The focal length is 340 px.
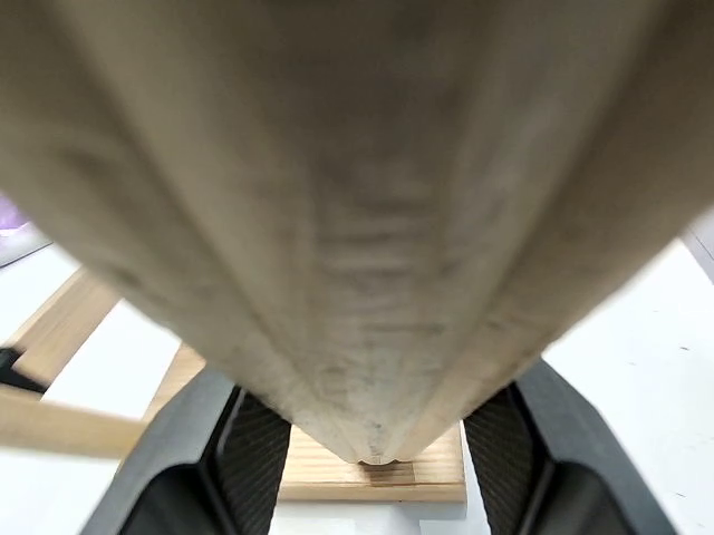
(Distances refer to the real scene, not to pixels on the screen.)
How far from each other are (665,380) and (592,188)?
0.257m

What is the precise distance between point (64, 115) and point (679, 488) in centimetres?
27.2

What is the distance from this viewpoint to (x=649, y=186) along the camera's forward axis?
0.034 meters

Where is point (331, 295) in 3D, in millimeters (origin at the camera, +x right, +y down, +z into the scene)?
(-5, 1, 45)

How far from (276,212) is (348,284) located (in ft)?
0.042

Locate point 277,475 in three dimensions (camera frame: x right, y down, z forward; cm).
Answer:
(-2.1, 4.3, 7.8)

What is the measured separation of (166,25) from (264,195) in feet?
0.049

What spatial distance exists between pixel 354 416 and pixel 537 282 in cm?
4.8

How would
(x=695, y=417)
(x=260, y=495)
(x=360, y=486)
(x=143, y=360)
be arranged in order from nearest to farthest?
(x=260, y=495), (x=360, y=486), (x=695, y=417), (x=143, y=360)

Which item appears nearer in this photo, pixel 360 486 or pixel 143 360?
pixel 360 486

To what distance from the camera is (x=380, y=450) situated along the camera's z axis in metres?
0.102

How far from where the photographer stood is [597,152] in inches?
1.27

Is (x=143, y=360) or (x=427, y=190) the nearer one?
(x=427, y=190)

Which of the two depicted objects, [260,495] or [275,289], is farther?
[260,495]

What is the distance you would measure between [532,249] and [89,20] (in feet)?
0.153

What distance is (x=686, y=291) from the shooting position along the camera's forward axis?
25.6 centimetres

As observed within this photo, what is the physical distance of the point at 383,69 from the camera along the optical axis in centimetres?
2.8

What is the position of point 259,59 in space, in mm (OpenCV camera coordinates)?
(-9, -19, 28)

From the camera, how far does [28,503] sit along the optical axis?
23.0cm

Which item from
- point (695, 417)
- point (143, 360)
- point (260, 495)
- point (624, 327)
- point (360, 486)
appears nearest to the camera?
point (260, 495)

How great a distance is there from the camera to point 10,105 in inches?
1.15

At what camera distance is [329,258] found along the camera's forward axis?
0.132ft

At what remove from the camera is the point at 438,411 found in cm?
7.3
